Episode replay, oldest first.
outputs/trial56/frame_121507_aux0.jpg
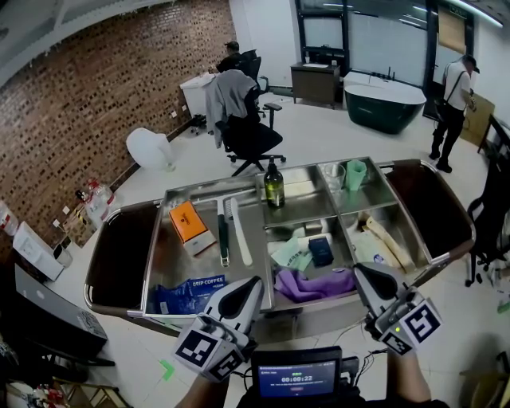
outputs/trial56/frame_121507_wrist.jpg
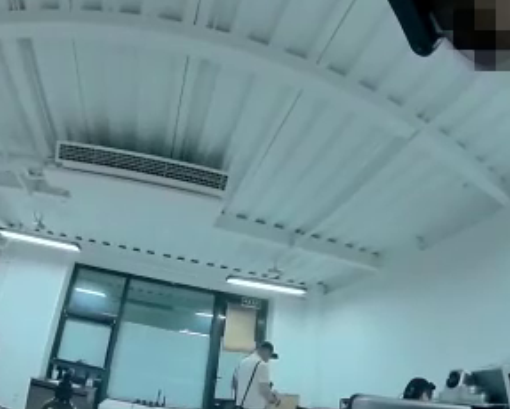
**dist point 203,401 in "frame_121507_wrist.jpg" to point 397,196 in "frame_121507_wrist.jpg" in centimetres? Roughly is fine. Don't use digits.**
five hundred fifteen centimetres

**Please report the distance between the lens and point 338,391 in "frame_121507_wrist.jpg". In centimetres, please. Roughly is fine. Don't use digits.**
four hundred twenty centimetres

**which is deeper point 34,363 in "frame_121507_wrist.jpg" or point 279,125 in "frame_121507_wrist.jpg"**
point 34,363 in "frame_121507_wrist.jpg"

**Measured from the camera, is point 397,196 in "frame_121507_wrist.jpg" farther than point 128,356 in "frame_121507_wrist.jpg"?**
no

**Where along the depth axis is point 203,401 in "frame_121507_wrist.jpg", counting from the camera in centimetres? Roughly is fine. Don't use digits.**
four hundred forty-six centimetres

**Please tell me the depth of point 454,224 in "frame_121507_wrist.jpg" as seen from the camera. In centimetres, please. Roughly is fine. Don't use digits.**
three hundred fifty-five centimetres

